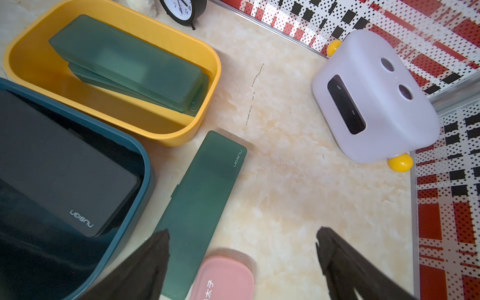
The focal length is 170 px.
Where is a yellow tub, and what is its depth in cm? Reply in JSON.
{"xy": [64, 86], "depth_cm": 26.1}
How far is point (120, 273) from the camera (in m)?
0.063
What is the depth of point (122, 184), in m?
0.194
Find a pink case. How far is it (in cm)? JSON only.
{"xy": [224, 280], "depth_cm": 22.4}
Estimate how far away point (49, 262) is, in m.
0.195
